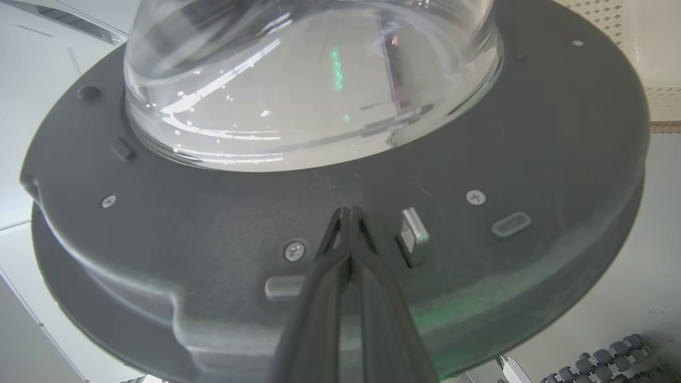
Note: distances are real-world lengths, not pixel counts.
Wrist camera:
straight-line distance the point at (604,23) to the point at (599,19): 1.0 centimeters
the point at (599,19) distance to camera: 27.7 centimeters
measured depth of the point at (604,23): 28.0 centimeters
